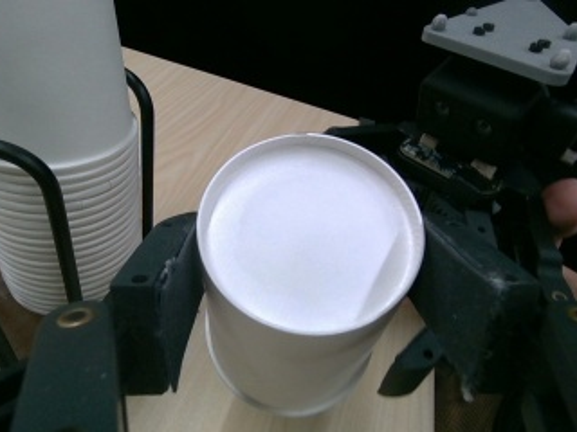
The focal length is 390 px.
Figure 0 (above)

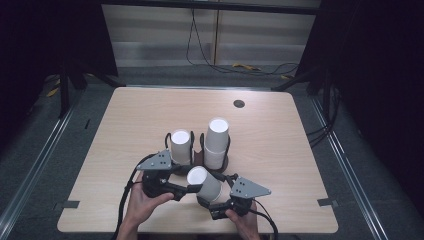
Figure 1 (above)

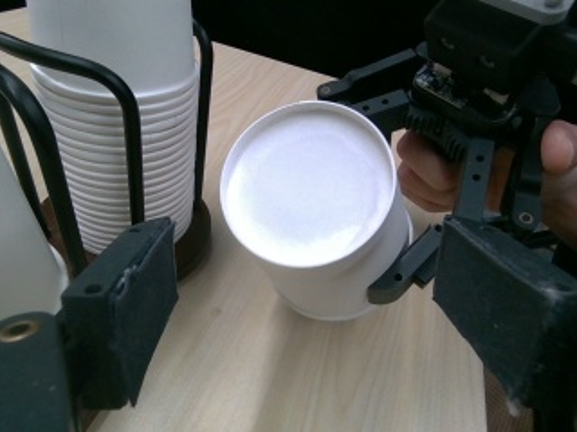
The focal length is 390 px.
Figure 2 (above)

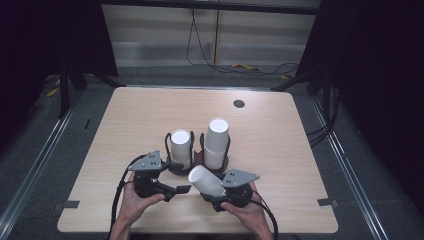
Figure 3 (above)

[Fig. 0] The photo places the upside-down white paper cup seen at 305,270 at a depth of 3.4 inches.
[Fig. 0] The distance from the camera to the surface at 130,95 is 17.1 inches.
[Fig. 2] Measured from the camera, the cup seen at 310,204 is 4.7 inches away.
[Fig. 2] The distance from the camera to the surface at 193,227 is 9.7 inches.
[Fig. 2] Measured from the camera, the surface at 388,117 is 7.7 inches away.
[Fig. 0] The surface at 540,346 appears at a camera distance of 2.6 inches.
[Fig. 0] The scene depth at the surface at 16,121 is 5.4 inches.
